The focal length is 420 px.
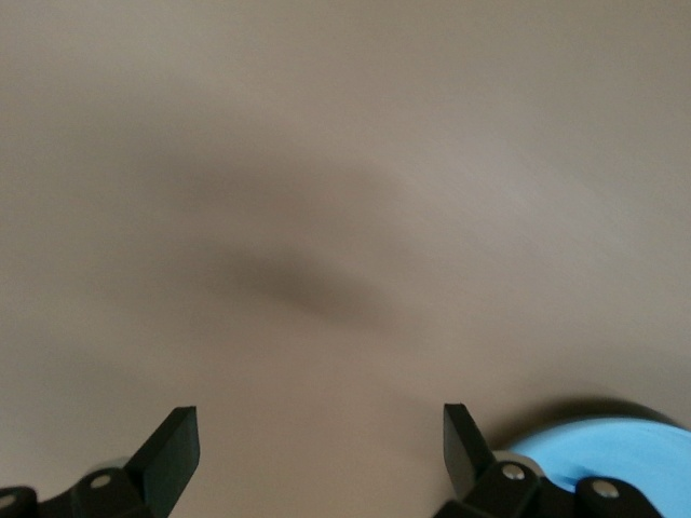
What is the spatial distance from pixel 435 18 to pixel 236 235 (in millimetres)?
170

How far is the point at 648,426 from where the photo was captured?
25.0cm

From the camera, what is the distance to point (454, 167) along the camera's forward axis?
245 millimetres

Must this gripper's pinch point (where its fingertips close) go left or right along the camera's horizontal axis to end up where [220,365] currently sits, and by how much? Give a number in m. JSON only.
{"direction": "left", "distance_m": 0.074}

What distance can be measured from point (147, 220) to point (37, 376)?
142mm

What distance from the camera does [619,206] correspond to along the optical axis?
0.24 m

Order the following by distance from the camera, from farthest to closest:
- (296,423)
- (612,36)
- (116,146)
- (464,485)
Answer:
1. (296,423)
2. (116,146)
3. (612,36)
4. (464,485)

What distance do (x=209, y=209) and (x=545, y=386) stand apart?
9.52 inches

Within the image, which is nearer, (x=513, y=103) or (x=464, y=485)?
(x=464, y=485)

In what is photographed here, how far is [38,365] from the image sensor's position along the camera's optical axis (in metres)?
0.29

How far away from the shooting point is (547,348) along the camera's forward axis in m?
0.26

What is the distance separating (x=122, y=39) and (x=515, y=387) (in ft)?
1.05

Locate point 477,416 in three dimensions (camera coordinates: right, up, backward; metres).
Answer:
(0.086, -0.103, -0.275)

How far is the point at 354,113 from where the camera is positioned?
0.24m

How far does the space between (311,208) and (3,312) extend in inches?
8.76

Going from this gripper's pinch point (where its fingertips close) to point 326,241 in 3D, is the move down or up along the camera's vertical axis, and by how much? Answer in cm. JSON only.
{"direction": "up", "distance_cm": 7.2}

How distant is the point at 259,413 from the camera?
28.5 cm

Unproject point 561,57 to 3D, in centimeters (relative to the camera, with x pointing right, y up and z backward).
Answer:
(11.9, 11.3, -23.0)

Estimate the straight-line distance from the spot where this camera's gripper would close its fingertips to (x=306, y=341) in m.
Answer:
0.11

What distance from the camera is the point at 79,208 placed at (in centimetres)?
26.3

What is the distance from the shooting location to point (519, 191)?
24.6 centimetres

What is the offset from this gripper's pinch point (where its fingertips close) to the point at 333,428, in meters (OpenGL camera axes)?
(0.001, -0.055, -0.120)

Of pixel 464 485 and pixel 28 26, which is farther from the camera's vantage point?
pixel 28 26

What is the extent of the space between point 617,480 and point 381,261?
175mm

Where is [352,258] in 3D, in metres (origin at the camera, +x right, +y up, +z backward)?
(0.003, 0.001, -0.259)

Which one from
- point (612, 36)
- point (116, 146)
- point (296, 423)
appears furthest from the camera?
point (296, 423)

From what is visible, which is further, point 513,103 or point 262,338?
point 262,338
